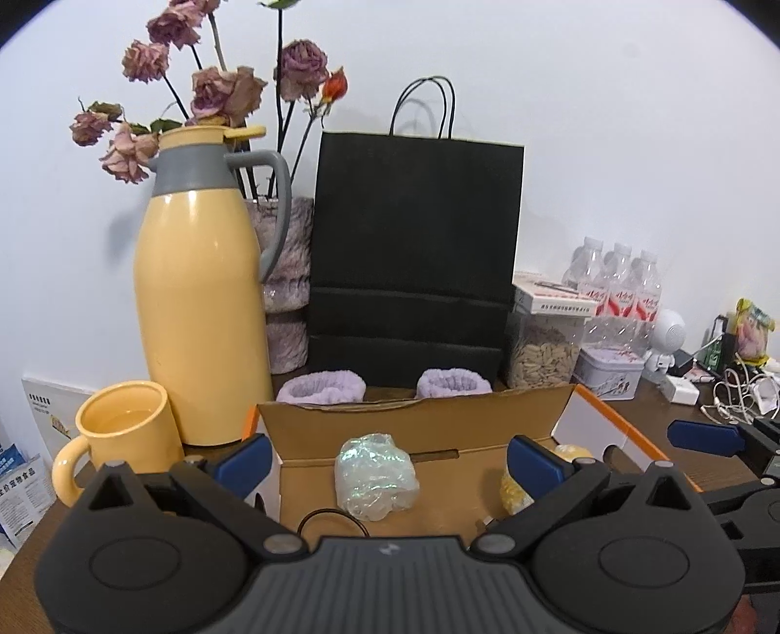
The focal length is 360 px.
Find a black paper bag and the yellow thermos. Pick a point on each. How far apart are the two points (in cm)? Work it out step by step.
Black paper bag: pixel (415, 244), depth ≈ 42.8 cm
Yellow thermos: pixel (205, 312), depth ≈ 29.2 cm
Gap across the image ≈ 21.7 cm
Depth gap = 42.8 - 29.2 = 13.6 cm
Total distance = sqrt(gap across the image^2 + depth gap^2) = sqrt(21.7^2 + 13.6^2) = 25.6 cm
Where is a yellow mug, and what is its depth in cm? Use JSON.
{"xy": [125, 434], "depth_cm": 22.4}
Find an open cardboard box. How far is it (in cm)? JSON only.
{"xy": [415, 420], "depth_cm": 32.8}
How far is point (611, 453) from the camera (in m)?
0.29
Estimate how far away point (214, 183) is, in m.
0.28
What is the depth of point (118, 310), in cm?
57.3
